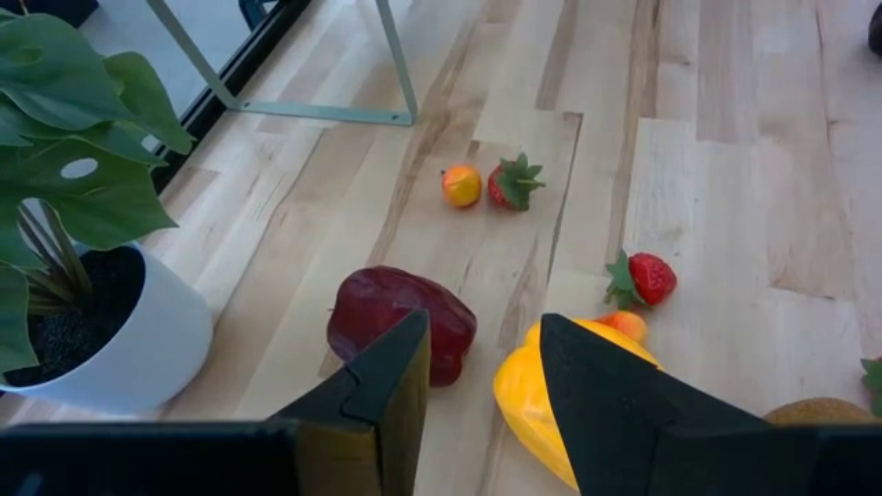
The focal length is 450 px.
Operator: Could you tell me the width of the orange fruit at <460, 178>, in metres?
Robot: About 0.028 m.
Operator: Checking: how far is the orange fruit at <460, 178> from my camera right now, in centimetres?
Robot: About 32.6 cm.
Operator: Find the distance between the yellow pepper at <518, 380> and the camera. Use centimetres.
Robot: About 20.9 cm.
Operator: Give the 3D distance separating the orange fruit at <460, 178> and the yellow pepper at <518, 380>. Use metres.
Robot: About 0.165 m.
